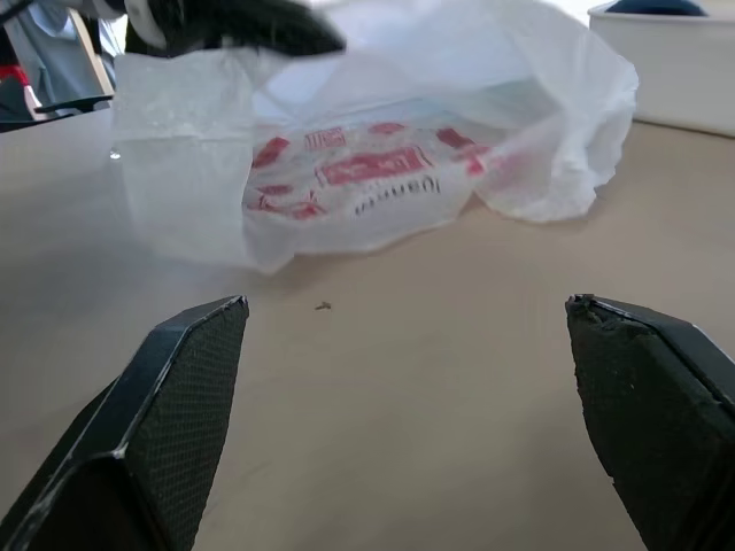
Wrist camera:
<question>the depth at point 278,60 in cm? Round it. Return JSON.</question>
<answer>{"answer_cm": 25}</answer>
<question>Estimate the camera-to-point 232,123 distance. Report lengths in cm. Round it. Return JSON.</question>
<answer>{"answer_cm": 23}</answer>
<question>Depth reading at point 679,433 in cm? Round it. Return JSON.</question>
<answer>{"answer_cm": 6}</answer>
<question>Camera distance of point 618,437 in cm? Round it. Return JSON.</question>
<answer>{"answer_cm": 8}</answer>
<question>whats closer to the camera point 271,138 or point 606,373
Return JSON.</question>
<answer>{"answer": "point 606,373"}</answer>
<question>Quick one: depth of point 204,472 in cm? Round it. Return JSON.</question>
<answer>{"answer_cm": 7}</answer>
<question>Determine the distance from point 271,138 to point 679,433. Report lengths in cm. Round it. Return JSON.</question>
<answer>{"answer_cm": 36}</answer>
